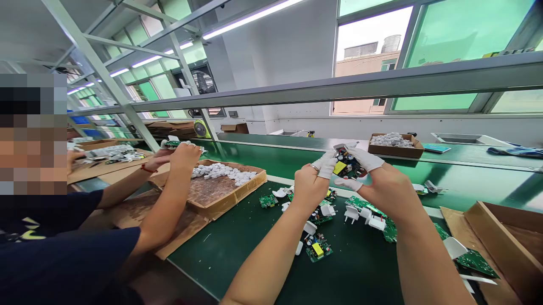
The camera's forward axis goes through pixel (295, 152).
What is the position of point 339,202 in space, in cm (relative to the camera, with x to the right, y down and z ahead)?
(13.6, 20.4, 40.9)

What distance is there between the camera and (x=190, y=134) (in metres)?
1.605

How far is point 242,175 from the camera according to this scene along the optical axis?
584 millimetres

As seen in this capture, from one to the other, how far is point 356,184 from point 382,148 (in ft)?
2.532

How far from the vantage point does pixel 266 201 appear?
425 millimetres

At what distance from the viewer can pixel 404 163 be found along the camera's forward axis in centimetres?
77.1

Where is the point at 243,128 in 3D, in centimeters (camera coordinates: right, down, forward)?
(-111.6, -69.6, 289.0)

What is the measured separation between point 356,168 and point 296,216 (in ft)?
0.412

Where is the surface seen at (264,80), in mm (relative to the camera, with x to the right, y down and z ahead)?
(-447, -1414, 1964)

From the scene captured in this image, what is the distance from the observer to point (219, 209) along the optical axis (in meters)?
0.390

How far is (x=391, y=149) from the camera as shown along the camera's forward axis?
777mm

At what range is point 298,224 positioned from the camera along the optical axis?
18.6 centimetres

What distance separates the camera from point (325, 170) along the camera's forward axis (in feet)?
0.613

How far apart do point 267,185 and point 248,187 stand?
0.087m

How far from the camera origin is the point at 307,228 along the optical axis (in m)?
0.321

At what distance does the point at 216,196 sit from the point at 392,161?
936mm
